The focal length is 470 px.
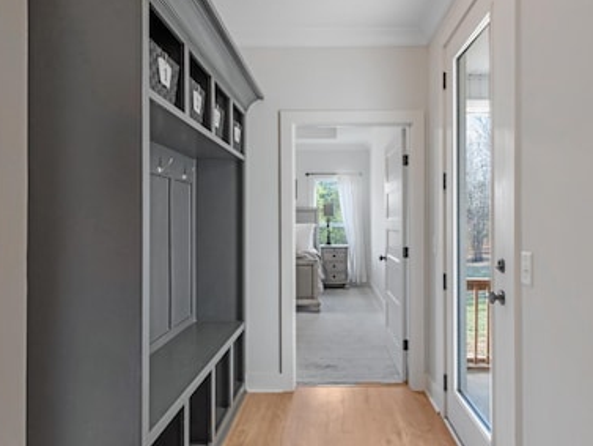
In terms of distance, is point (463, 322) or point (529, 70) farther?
point (463, 322)

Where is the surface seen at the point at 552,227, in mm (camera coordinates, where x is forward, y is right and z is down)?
(1439, 814, 15)

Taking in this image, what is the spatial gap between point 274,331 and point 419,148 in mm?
1665

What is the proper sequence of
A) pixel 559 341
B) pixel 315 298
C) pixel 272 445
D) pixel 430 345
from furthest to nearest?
pixel 315 298
pixel 430 345
pixel 272 445
pixel 559 341

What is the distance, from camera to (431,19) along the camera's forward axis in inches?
119

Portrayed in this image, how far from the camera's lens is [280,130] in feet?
11.2

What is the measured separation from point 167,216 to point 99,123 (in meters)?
1.03

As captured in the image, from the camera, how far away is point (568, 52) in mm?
1345

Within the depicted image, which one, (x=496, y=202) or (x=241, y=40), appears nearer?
(x=496, y=202)

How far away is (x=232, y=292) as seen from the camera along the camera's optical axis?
3148 millimetres

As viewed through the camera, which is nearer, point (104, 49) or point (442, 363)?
point (104, 49)

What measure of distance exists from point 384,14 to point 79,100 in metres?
2.26

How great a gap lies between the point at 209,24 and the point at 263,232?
64.1 inches

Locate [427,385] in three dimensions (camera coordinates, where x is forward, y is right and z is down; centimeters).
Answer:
(327, 93, 115)

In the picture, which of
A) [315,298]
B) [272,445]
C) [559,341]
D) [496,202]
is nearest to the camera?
[559,341]

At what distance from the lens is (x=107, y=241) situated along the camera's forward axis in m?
1.51

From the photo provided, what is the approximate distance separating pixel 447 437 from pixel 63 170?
91.7 inches

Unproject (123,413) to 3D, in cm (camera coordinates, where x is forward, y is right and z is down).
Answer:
(149, -52, 58)

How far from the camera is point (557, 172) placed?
141cm

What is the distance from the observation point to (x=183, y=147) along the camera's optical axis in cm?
263

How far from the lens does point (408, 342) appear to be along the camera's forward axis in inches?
135

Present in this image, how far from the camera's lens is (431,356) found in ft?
10.6

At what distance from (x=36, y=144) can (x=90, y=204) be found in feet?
0.81
